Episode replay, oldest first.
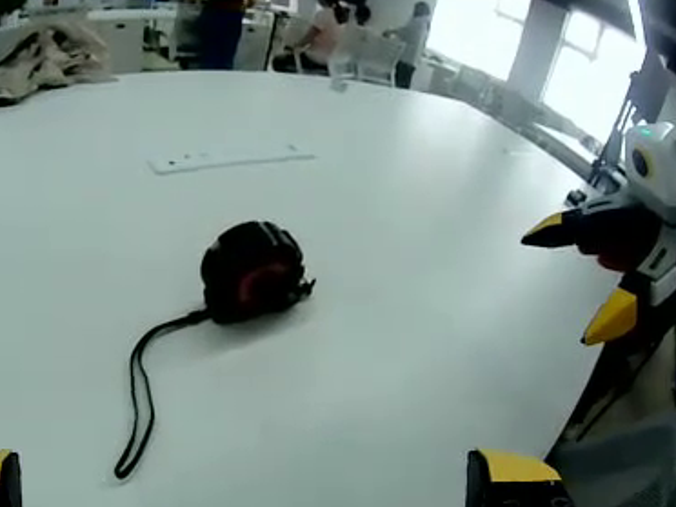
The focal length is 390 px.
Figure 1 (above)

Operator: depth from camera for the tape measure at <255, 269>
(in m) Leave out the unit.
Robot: 0.302
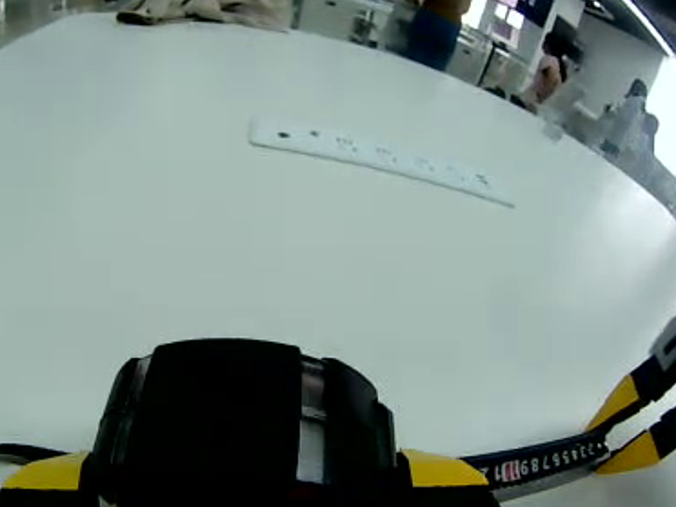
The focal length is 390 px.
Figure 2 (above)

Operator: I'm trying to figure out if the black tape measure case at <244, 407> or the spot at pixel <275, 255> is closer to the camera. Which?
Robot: black tape measure case at <244, 407>
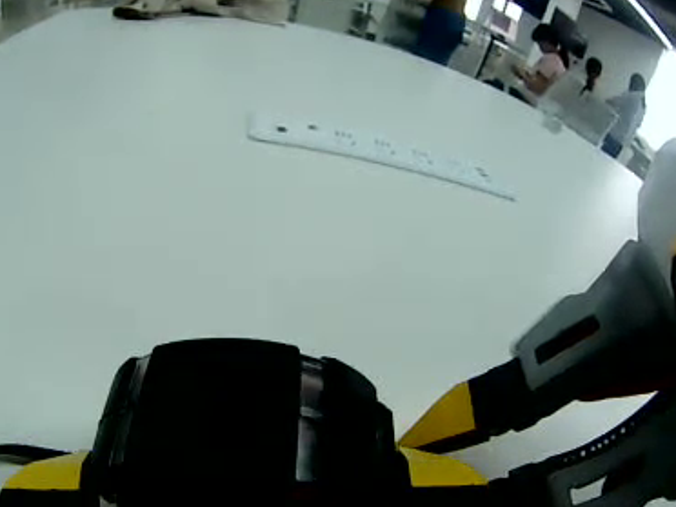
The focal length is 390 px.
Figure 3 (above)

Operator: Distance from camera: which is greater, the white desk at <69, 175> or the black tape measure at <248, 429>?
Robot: white desk
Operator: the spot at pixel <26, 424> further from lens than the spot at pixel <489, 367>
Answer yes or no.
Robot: No
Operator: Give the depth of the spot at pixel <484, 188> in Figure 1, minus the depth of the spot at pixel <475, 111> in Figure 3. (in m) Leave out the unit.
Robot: 0.225
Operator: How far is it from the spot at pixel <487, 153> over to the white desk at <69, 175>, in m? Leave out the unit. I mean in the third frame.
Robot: 0.485
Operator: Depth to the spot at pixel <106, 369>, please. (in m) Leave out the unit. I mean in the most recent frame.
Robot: 0.142
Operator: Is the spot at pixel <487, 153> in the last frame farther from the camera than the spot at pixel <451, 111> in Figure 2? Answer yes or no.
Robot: No
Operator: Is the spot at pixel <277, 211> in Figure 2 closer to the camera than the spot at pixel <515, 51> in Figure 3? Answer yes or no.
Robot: Yes
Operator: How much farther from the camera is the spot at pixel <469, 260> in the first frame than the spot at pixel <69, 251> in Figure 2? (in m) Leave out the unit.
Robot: 0.382
